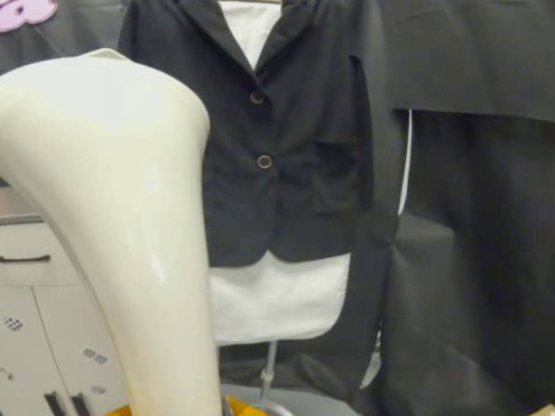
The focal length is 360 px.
From this vantage point, how far off is the dark buttoned jacket at pixel (285,130)? The dark buttoned jacket at pixel (285,130) sits about 0.60 meters away.
Measure how far the surface at (16,209) and the white shirt at pixel (278,293) are from each other. My estimate is 0.52 meters.
Please tell me the depth of the pale grey cabinet at pixel (20,311) as seen from the camera. It's about 0.54 meters away.
How far from the camera would you say the white shirt at pixel (278,293) is? 0.62 meters from the camera.
In terms of distance from the camera, by what margin does the surface at (400,391) exceed the surface at (27,354)? Roughly 0.59 meters.
Depth estimate for the surface at (36,229), please. Depth: 0.51 meters.
